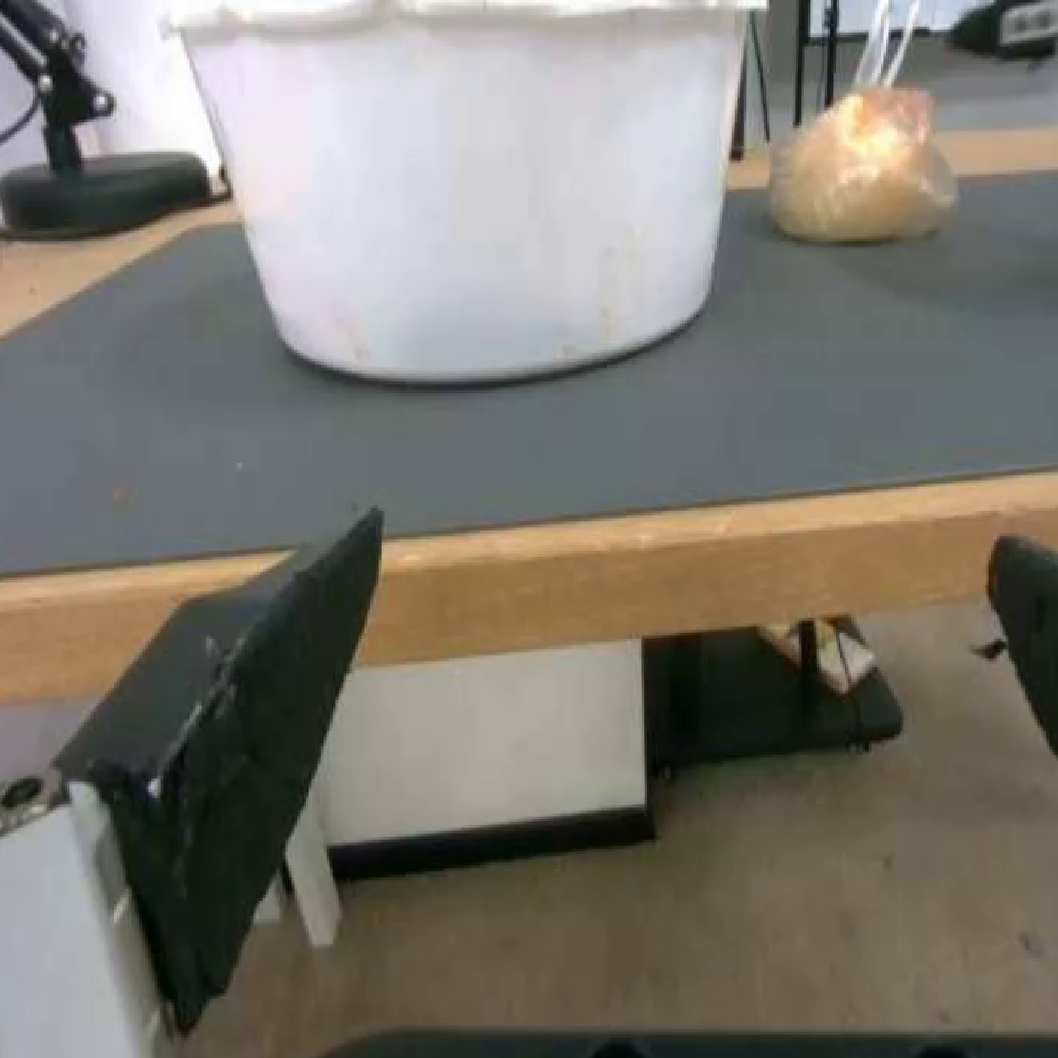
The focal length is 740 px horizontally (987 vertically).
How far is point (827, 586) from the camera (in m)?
0.231
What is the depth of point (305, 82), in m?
0.230
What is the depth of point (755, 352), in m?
0.309
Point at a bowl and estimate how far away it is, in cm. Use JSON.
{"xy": [474, 183], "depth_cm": 24.6}
